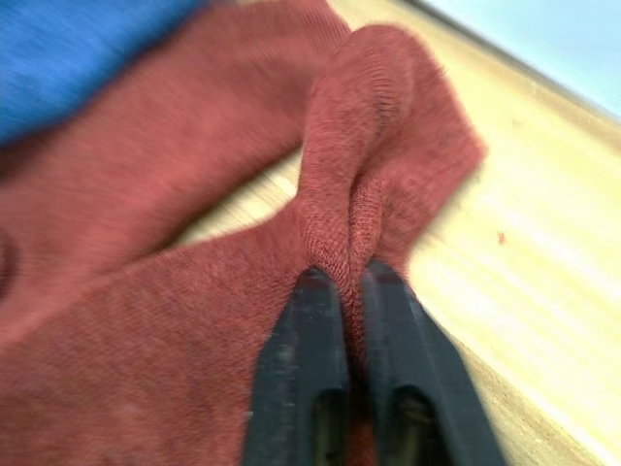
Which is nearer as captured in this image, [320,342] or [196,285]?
[320,342]

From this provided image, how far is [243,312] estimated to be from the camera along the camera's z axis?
0.095 meters

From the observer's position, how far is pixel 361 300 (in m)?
0.085

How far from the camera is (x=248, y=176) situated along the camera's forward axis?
0.126 meters

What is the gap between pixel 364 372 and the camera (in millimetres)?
80

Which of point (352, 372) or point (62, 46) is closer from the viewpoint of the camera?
point (352, 372)

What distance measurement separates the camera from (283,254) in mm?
101

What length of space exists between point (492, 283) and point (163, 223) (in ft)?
0.335

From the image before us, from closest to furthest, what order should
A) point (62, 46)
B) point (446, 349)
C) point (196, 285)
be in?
1. point (446, 349)
2. point (196, 285)
3. point (62, 46)

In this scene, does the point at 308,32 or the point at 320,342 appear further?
the point at 308,32

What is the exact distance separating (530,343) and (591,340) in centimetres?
1.8

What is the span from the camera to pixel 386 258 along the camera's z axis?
10.3cm

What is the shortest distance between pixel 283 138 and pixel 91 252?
7.0 centimetres

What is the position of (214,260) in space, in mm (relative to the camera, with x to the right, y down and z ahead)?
(-26, 8, 101)

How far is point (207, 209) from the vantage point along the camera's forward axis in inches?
4.76

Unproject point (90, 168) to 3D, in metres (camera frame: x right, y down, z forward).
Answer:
(-0.074, -0.020, 0.125)

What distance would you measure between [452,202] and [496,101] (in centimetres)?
5.1

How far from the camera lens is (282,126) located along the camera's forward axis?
0.131 meters

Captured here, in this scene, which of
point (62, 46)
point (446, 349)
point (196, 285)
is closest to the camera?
point (446, 349)

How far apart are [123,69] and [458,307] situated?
0.141 m

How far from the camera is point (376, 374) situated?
0.211 feet

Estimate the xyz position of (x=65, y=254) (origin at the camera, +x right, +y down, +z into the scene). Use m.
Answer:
(-0.072, 0.007, 0.109)

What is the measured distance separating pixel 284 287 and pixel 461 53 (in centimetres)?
12.5
